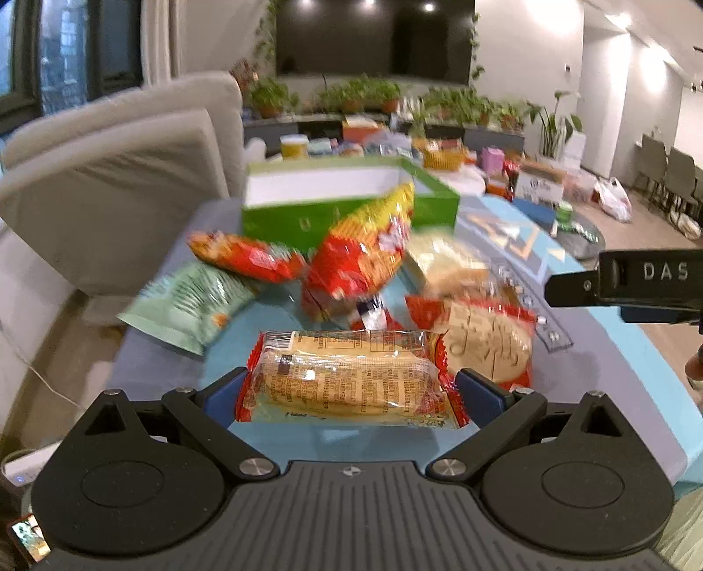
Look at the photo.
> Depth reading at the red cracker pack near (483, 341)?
about 7.4in
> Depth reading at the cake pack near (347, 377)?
about 4.6in
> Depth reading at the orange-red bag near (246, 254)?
about 9.5in
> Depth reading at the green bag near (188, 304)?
about 8.6in
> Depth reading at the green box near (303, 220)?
about 13.2in
